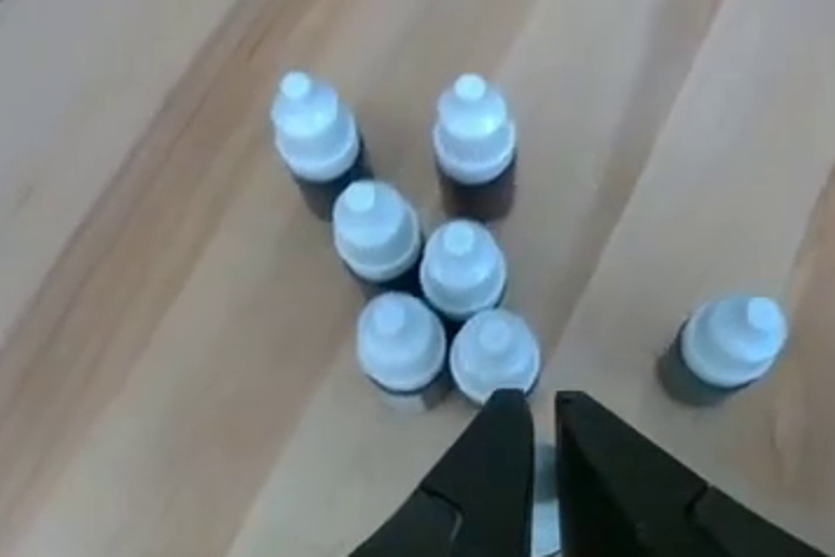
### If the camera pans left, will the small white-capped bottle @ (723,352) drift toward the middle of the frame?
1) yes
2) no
2)

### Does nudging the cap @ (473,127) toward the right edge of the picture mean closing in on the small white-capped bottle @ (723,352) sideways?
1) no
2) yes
2)

